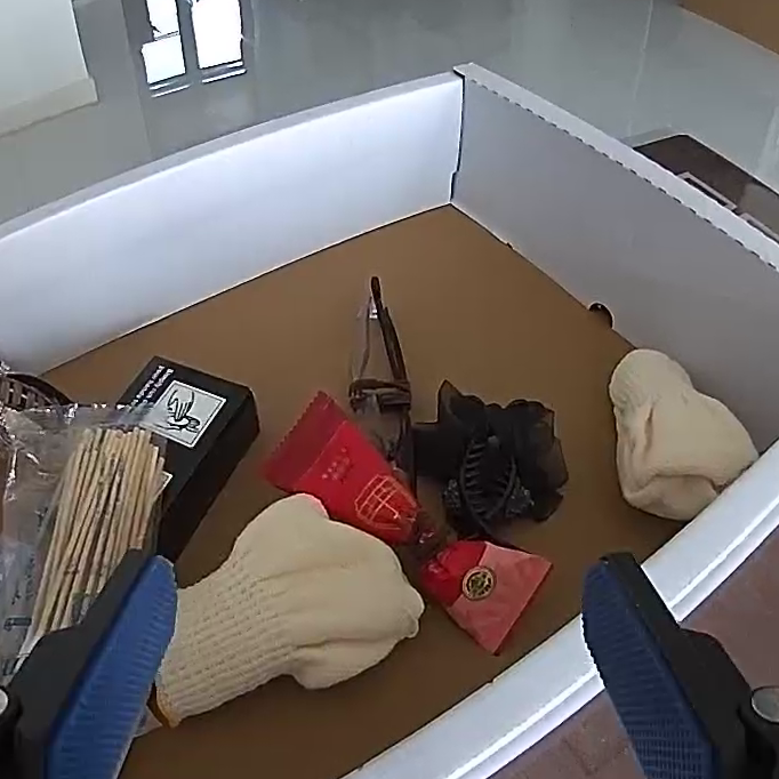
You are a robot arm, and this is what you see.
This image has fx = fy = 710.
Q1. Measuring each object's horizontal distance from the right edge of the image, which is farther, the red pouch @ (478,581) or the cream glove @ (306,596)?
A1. the cream glove

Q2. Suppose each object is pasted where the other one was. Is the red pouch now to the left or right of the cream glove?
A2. left

